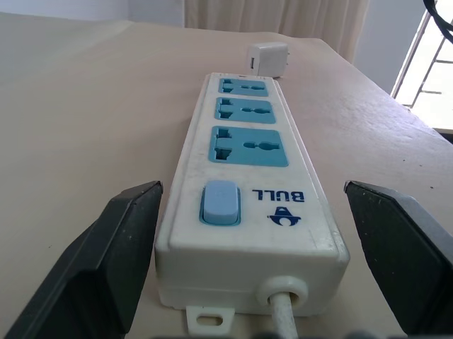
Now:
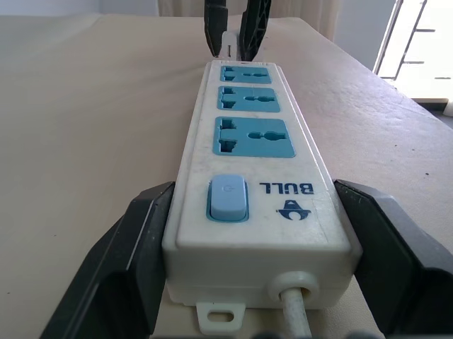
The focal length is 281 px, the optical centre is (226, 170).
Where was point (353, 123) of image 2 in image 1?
[365, 138]
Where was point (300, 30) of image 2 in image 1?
[320, 50]
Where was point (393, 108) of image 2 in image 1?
[404, 127]
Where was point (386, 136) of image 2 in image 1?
[395, 151]
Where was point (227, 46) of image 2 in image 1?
[251, 58]
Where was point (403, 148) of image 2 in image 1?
[411, 163]
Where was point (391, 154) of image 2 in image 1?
[398, 167]
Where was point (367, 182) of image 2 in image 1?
hidden
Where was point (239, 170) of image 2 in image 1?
moved
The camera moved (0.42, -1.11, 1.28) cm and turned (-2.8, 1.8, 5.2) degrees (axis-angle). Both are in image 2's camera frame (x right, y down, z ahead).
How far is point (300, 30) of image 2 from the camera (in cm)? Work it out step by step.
Match in image 1: (320, 50)
Lens distortion: small
Without the rotation = (320, 50) rotated by (2.8, -1.8, -5.2) degrees = (300, 27)
Parallax in y = 27 - 30 = -3 px, too small to triangulate
Estimated depth ~ 47.0 cm
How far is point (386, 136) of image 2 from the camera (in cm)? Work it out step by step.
Match in image 1: (395, 151)
Lens distortion: small
Without the rotation = (395, 151) rotated by (2.8, -1.8, -5.2) degrees = (381, 123)
Parallax in y = 123 - 136 = -13 px
Pixels from centre = 123 - 170 = -47 px
Depth = (focal length * move down - pixels from centre * move ahead) / parallax = (281 * (-1.11) - (-47) * 1.28) / (-13) = (-311.91 - (-60.16)) / (-13) = -251.75 / (-13) = 19.4 cm
